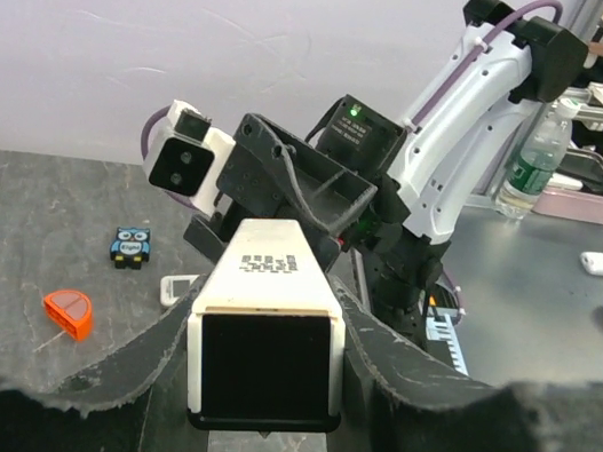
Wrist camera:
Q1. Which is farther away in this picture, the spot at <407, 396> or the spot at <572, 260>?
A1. spot at <572, 260>

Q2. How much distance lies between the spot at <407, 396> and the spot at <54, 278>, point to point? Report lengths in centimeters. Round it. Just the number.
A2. 69

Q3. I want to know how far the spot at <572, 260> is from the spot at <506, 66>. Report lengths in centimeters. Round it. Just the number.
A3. 54

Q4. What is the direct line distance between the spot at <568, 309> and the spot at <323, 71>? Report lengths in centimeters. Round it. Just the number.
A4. 54

